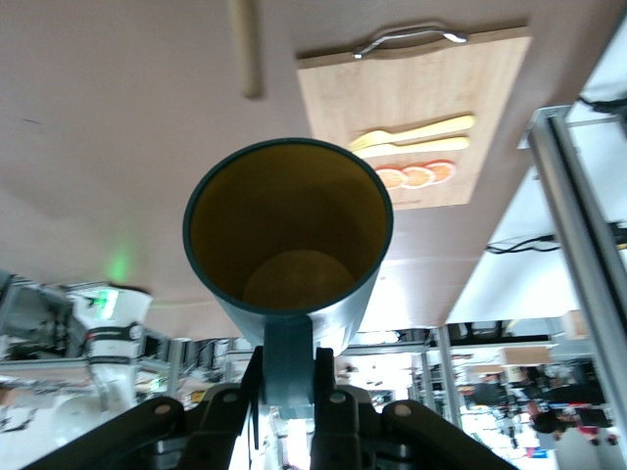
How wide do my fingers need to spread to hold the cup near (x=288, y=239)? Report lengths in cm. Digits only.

6.6

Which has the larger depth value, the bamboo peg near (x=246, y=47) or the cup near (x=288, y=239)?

bamboo peg

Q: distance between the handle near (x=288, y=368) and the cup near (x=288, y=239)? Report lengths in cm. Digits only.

8.6

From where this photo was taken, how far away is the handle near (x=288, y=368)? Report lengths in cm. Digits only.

12.2

